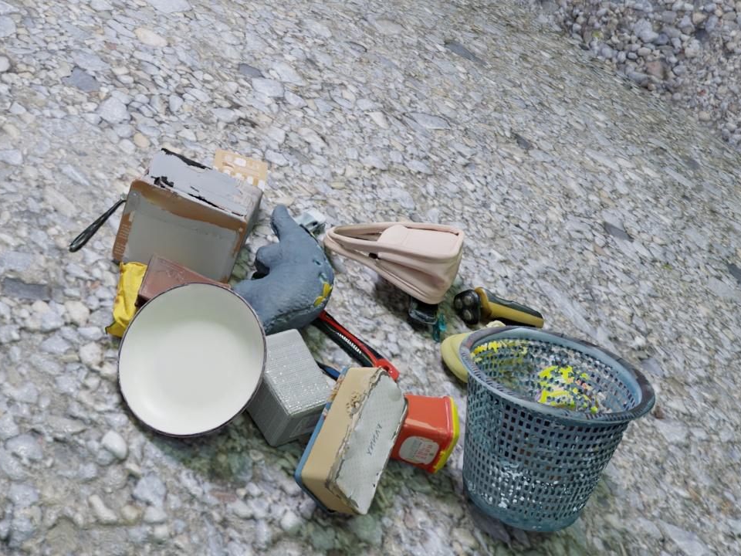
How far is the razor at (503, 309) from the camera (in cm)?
121.3
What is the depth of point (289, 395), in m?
0.863
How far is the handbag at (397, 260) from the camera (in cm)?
120.3
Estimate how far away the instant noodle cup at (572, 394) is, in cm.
104.1
